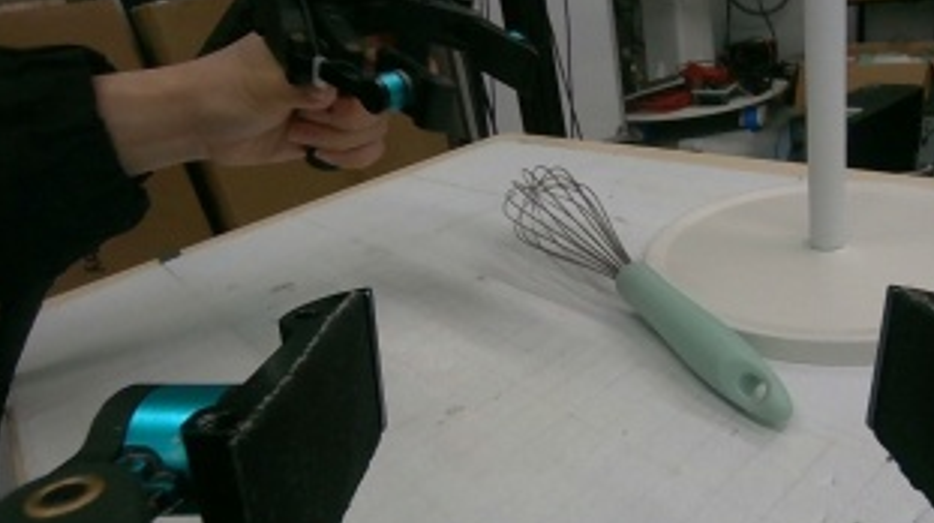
If you stood in front of the camera looking at it, would the mint-green handle at (716,353) be on your left?
Answer:
Yes
In a re-render with exponential distance fog, which would show stronger contrast, the mint-green handle at (716,353) or the whisk at (557,214)?
Answer:
The mint-green handle
If you ran a tape measure from the lens to each object, which of the mint-green handle at (716,353) or the whisk at (557,214) would give the larger reading?
Answer:
The whisk
If the mint-green handle at (716,353) tows the whisk at (557,214) behind it, which way is the pair heading in the image, right or left?
Answer:
Right
